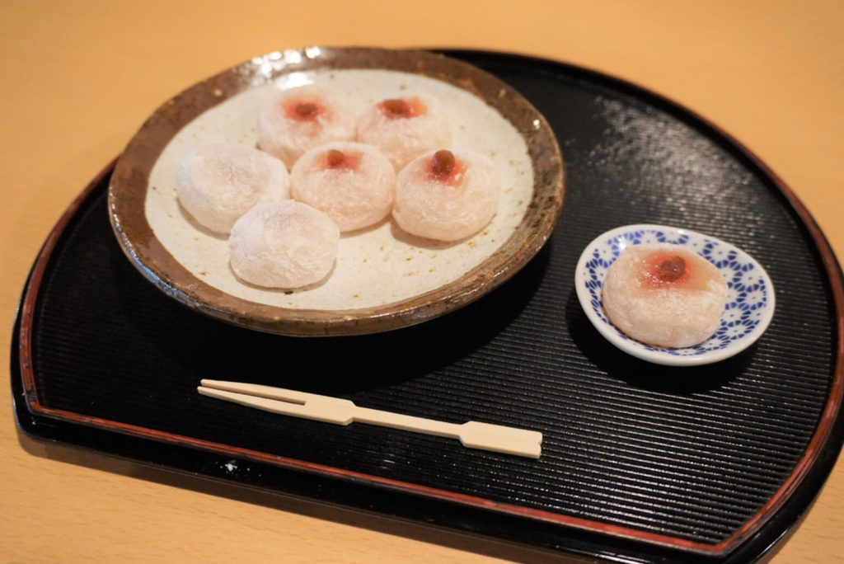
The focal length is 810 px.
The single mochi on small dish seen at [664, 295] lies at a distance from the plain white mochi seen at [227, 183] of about 19.4 cm.
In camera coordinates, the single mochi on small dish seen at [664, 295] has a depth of 32.1 cm.
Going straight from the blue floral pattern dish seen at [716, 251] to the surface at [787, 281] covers 3.4 cm.
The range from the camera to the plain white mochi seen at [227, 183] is 36.2 cm.
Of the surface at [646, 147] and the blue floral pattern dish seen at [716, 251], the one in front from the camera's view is the blue floral pattern dish seen at [716, 251].
